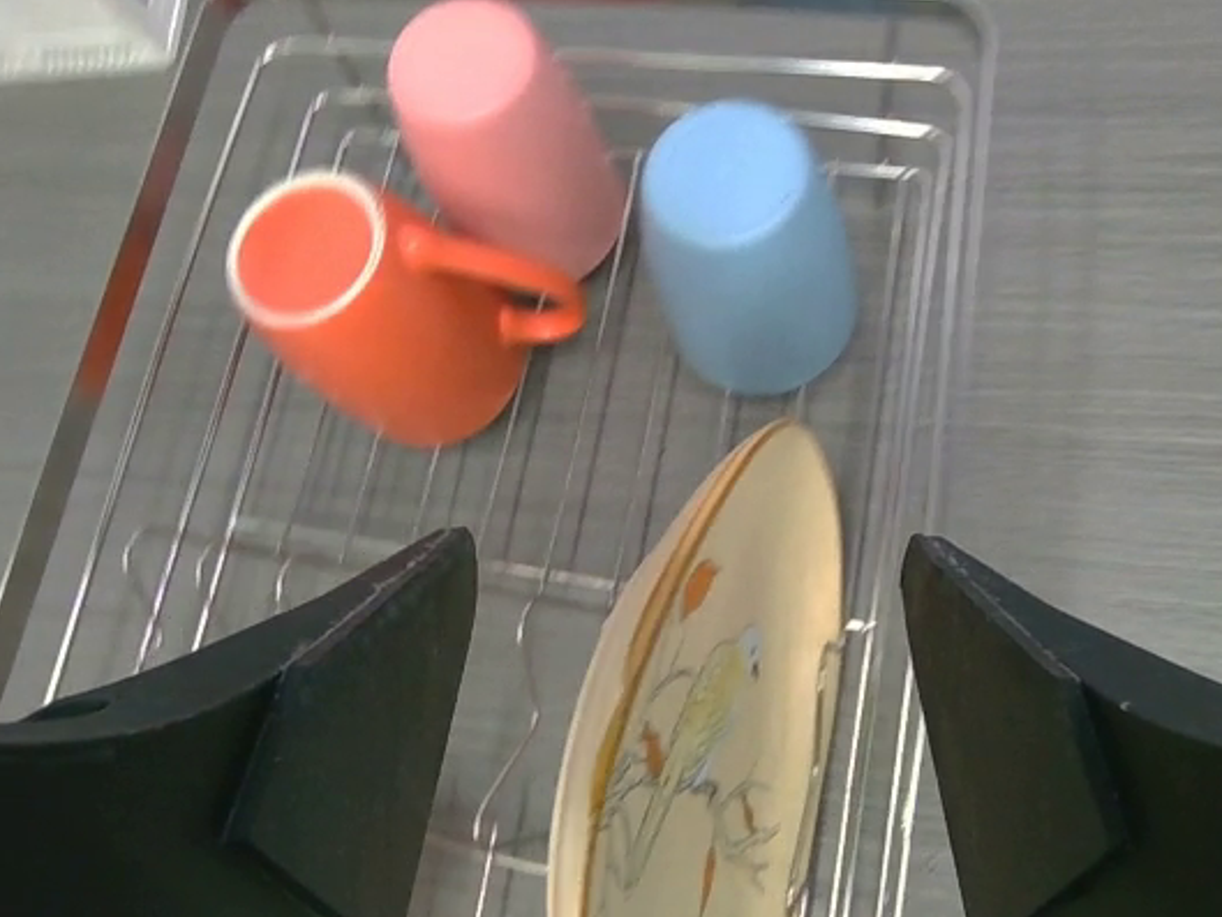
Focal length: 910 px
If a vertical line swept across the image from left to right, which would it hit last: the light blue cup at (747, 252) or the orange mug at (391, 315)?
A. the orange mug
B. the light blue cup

B.

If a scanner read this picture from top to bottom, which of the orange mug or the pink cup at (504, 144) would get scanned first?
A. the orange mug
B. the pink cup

B.

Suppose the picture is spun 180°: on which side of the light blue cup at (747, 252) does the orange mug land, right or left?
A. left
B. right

B.

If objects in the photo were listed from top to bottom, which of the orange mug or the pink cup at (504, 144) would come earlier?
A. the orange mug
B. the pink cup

B.

